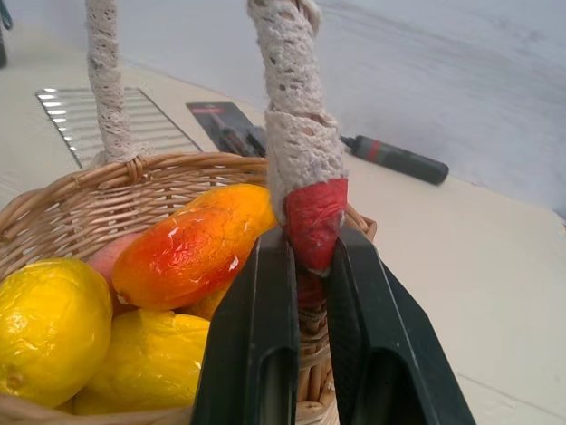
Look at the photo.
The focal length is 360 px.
How far away from the viewer does the handle @ (312, 213) sit? Tell me briefly.
Answer:
It's 7.8 cm away.
From where this photo was taken, how far away is the surface at (13, 388)? Tell me briefly.
Answer:
Somewhere near 13.4 cm.
Judging from the image, how far is the surface at (522, 119) from the surface at (502, 151)? Tell me briefly.
Answer:
Somewhere around 5.7 cm.
Going by depth from the camera, is the surface at (34, 257) the nearer one relative to the surface at (502, 151)?
Answer:
yes
What's the distance between the handle @ (312, 213) and the surface at (425, 19)? Tell me briefly.
Answer:
57.6 cm
Would you say the surface at (425, 19) sits under 80 cm away from the camera?
Answer:
yes
